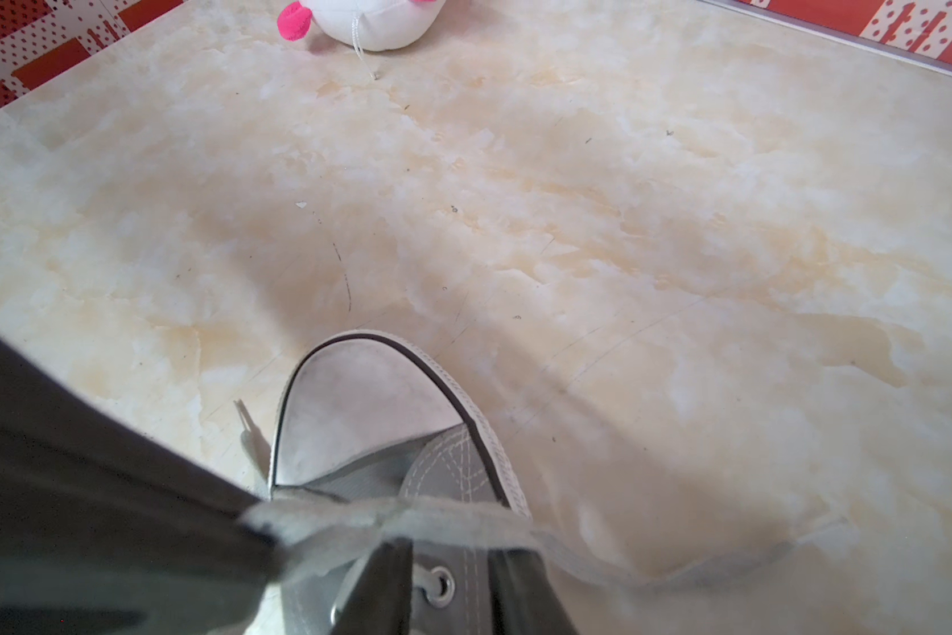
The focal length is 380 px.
> Please report the up or down distance, in the wrist camera image, between the gripper's pointing line and the plush at 371,24. Report lengths in cm. Answer in a sentence.
I'd say 15.1 cm up.
> Teleop check — nudging the hand 10 cm forward, would it still be short of the plush at 371,24?
yes
> Left or right: where is the plush at 371,24 relative to the jaws? Answer in a sentence.
I'm going with left.
